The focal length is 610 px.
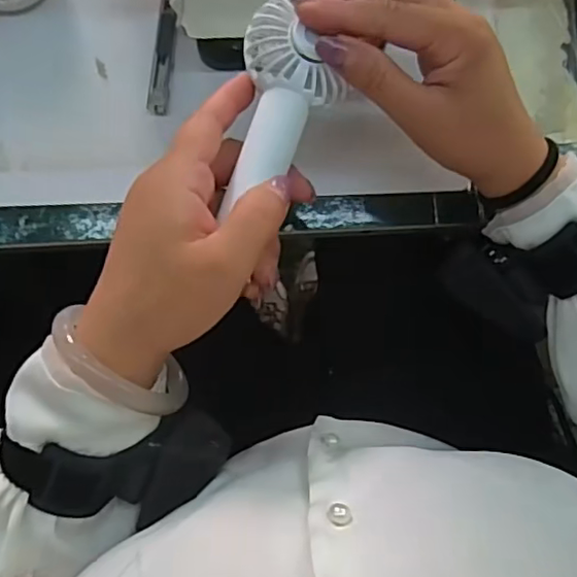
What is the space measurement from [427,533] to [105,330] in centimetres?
15.9

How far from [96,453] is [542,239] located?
0.795ft

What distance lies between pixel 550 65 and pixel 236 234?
25.8 centimetres

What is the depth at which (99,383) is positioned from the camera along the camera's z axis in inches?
10.95

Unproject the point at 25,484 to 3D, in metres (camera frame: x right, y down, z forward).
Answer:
(-0.118, 0.089, 0.297)

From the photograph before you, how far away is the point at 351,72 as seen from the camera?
0.285m

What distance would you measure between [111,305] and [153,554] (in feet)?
0.336

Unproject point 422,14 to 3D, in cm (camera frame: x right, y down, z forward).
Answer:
(6.3, -12.5, 27.1)

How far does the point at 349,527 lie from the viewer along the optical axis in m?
0.253

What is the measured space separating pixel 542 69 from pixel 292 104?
193mm

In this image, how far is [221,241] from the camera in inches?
10.50

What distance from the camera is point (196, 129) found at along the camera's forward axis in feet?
0.935

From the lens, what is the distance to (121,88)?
38.7cm

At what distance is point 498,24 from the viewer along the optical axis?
38.5 centimetres

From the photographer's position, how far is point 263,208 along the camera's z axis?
0.272m

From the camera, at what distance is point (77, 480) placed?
0.967ft

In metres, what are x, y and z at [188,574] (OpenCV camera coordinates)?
(-0.036, 0.106, 0.235)

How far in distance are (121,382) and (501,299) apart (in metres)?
0.214
